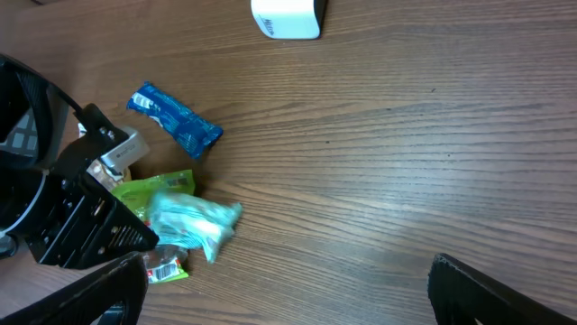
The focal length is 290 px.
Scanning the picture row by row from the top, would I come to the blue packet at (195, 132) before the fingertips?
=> Yes.
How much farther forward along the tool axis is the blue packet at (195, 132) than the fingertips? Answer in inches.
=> 13.2 in.
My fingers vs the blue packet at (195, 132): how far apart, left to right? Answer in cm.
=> 13.5 cm to the left.
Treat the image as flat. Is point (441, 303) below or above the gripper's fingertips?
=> Below.
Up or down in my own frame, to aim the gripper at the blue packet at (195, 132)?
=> Down.
